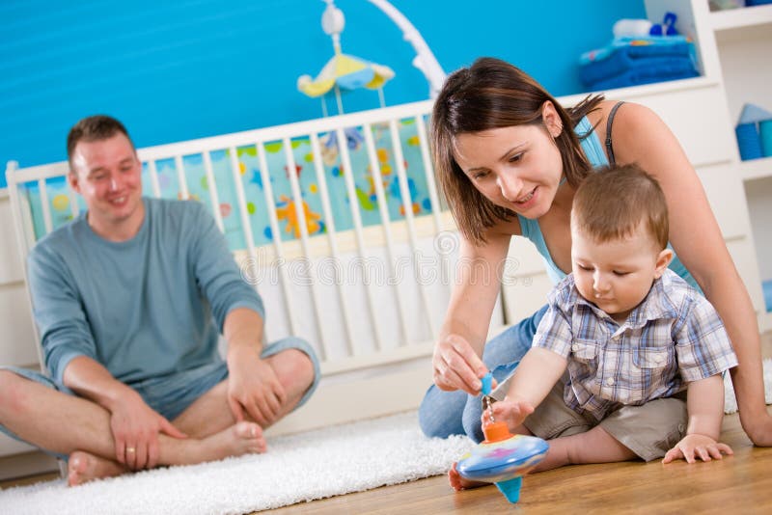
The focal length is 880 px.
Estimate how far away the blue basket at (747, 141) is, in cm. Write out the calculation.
Edge pixels: (746, 123), (752, 160)
Actual span ≈ 10.7 cm
Apparent span = √((752 - 746)² + (160 - 123)²) = 37 px
Depth = focal length · actual span / apparent span = 880 · 10.7 / 37 = 254.5 cm
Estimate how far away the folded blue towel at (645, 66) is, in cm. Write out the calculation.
Edge pixels: (578, 68), (695, 53)
Actual span ≈ 32.9 cm
Apparent span = √((695 - 578)² + (68 - 53)²) = 118 px
Depth = focal length · actual span / apparent span = 880 · 32.9 / 118 = 245.4 cm
